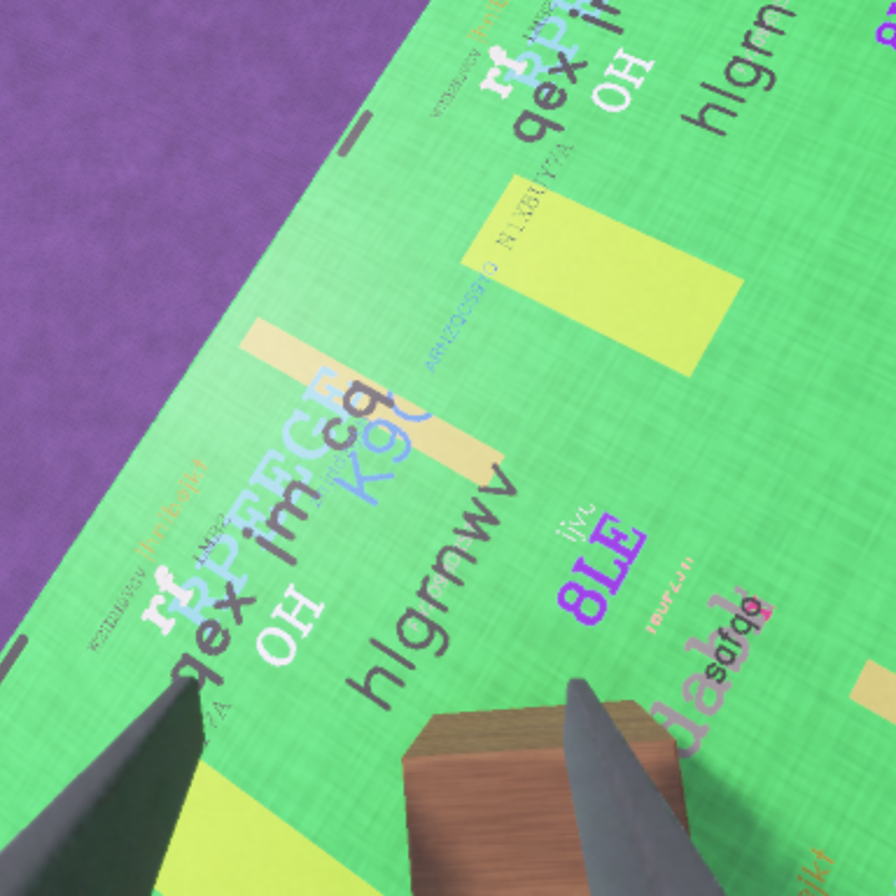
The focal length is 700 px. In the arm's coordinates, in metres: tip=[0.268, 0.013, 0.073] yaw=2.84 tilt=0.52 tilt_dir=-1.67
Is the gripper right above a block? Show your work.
Block: at (512, 799)
Where the gripper would land: (444, 659)
Gap right in the picture ≈ 0.022 m
Gap up in the picture ≈ -0.024 m
Picture right, in the arm's axes = (cos(yaw), sin(yaw)) = (cos(2.84), sin(2.84)) = (-0.955, 0.297)
Picture up, in the arm's axes = (-sin(yaw), cos(yaw)) = (-0.297, -0.955)
Move = gap right * picture right + gap up * picture up = 0.022 * (-0.955, 0.297) + (-0.024) * (-0.297, -0.955) = (-0.014, 0.029) m
Goal = tip + move = (0.268, 0.013) + (-0.014, 0.029) = (0.254, 0.042) m
Distance to move = sqrt((-0.014)^2 + 0.029^2) = 0.032 m
Lined up (within 0.02 m)? 0.032 >= 0.02, so no
